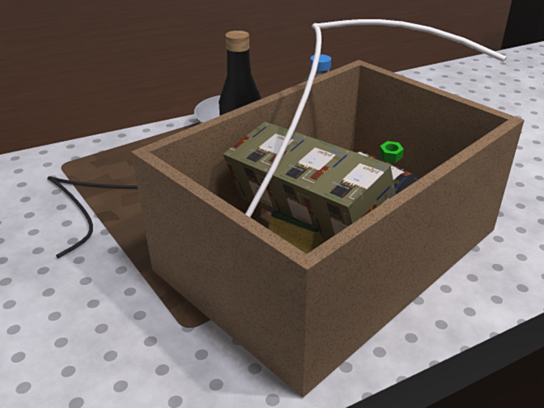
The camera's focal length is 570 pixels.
[request] Order the box at [309, 178] and the nut at [391, 151] by distance to the camera: which is closest?
A. the nut
B. the box
[reply] B. the box
[request] What's the range from the camera to the spot at [293, 180]?
A. 59.3 cm
B. 28.7 cm
[reply] A. 59.3 cm
[request] Determine whether the spot at [57, 291] is located at a distance greater than 30 cm from the camera.
A. No
B. Yes
[reply] B. Yes
[request] Estimate how far the box at [309, 178] lies from the nut at [391, 151] in the physical scene.
A. 16.6 cm
B. 11.3 cm
[reply] A. 16.6 cm
[request] What is the depth value of the spot at [432, 181]?
A. 128.6 cm
B. 195.0 cm
C. 84.8 cm
D. 55.9 cm
[reply] D. 55.9 cm
